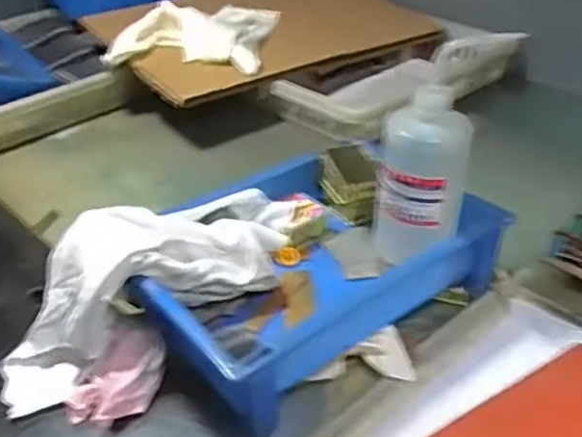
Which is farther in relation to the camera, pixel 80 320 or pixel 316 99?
pixel 316 99

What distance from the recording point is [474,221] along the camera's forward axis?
1.928 feet

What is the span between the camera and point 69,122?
0.970 meters

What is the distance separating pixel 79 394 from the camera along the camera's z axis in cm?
52.7

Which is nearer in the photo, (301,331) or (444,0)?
(301,331)

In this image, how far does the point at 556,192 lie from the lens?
3.300 ft

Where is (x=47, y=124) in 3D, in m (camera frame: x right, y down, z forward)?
(-0.346, -0.134, 0.940)

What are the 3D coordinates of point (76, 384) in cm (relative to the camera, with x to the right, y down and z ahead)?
(-17.3, 13.4, 53.6)

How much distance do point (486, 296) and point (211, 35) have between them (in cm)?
57.1

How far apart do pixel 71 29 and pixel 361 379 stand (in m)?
0.870

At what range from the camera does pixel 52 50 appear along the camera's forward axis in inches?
44.07

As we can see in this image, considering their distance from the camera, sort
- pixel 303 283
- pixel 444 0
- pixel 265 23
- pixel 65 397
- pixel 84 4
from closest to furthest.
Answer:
pixel 65 397 → pixel 303 283 → pixel 265 23 → pixel 84 4 → pixel 444 0

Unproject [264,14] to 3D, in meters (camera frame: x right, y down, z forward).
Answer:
(-0.043, -0.327, 1.059)

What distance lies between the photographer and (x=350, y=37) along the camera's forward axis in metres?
1.199

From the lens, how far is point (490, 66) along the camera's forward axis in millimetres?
1004

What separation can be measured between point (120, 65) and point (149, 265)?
0.514m

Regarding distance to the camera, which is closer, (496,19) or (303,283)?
(303,283)

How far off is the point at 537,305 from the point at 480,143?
456 millimetres

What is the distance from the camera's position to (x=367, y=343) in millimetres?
551

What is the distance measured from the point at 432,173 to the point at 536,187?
52.6cm

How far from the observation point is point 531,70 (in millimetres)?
1496

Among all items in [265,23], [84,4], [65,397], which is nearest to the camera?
[65,397]

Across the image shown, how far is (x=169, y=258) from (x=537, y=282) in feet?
1.170
